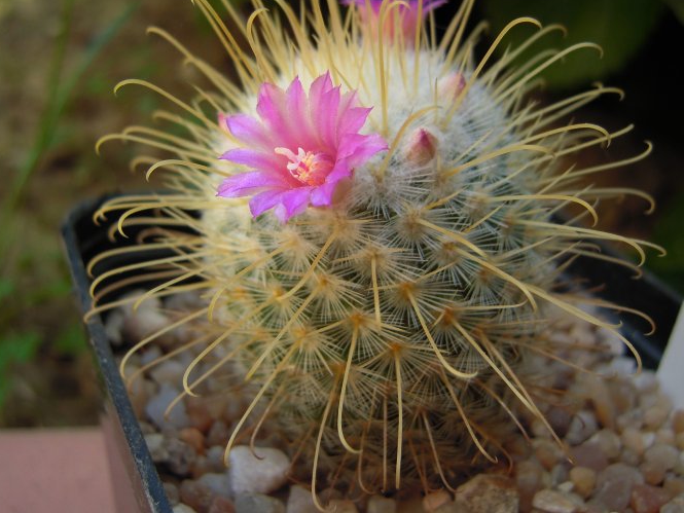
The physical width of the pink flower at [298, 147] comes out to 20 mm.
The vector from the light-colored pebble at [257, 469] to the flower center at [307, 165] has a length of 50 mm.
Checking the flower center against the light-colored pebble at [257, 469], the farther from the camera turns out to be the light-colored pebble.
